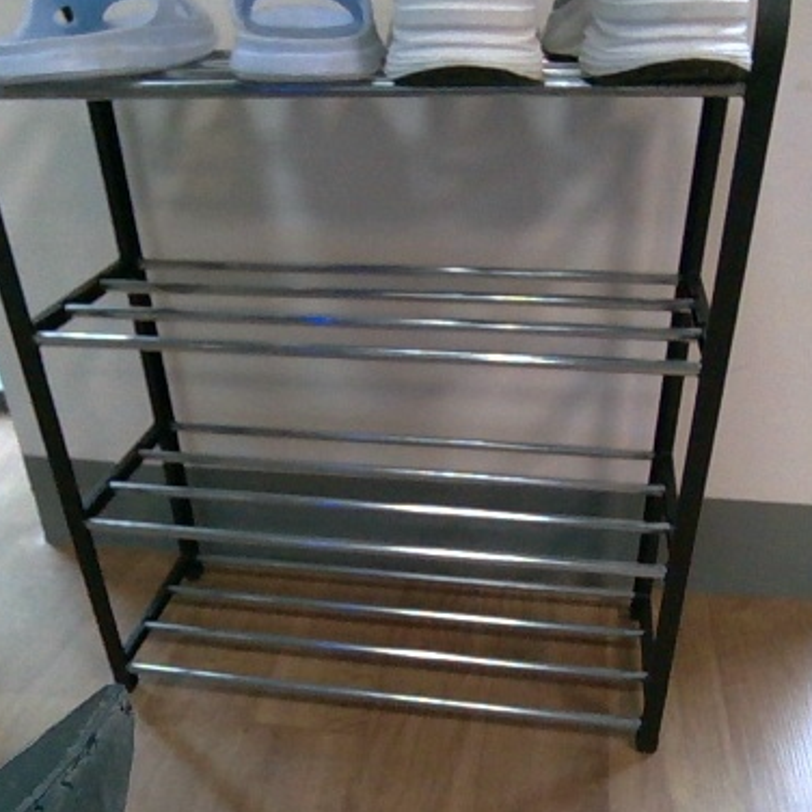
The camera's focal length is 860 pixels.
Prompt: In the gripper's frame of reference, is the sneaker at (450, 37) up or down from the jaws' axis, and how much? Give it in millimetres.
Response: Up 65mm

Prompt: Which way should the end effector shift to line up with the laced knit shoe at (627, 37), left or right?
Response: Right

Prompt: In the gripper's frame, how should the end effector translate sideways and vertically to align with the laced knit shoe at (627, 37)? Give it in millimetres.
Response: Right 97mm and up 66mm

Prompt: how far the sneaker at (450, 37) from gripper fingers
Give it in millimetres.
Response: 449mm

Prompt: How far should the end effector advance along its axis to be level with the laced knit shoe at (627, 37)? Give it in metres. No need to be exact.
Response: 0.43m

